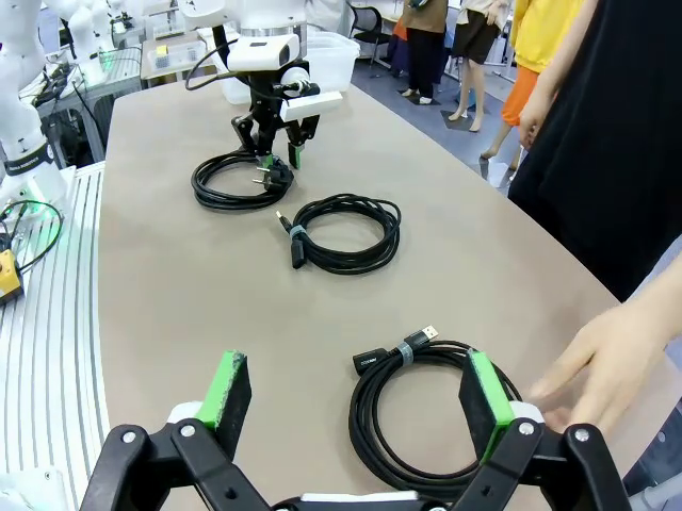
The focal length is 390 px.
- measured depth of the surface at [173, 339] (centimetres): 36.1
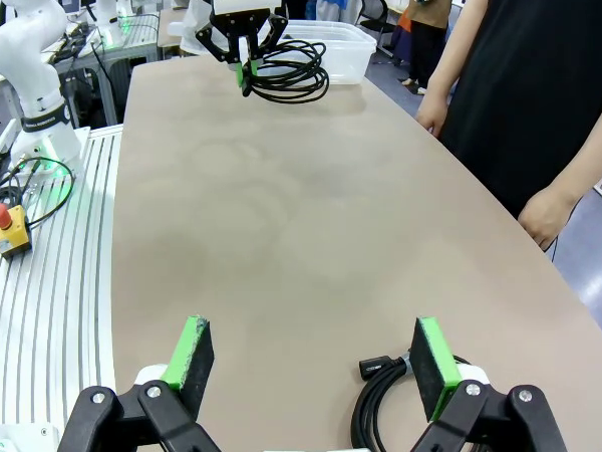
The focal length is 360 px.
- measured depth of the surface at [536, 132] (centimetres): 56.2
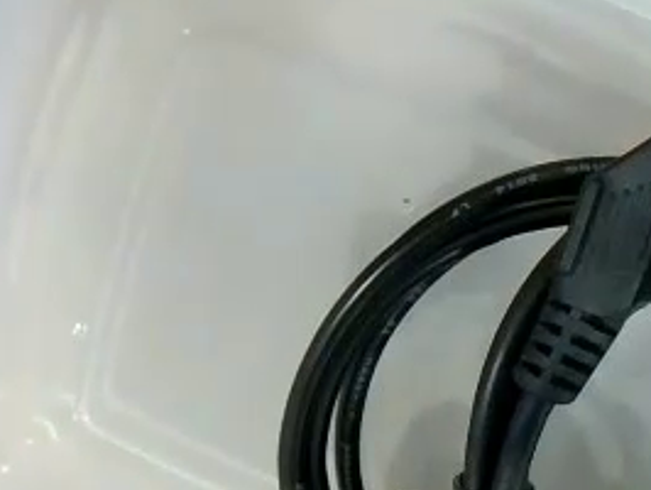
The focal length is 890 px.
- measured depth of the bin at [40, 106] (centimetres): 21.3
